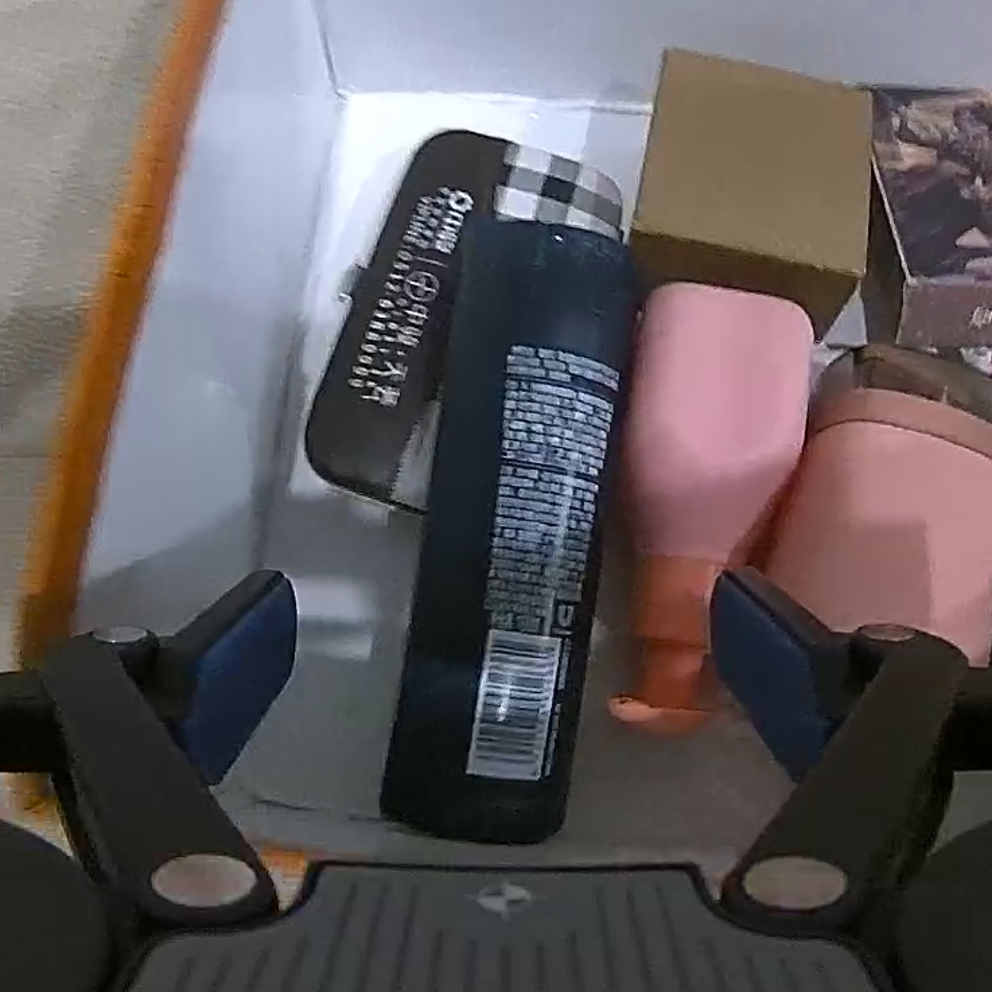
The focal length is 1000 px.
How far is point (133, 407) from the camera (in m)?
0.168
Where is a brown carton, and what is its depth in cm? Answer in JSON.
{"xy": [755, 182], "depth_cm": 23.7}
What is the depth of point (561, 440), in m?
0.213
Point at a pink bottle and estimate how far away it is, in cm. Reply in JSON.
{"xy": [726, 358], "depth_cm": 22.2}
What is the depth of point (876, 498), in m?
0.206
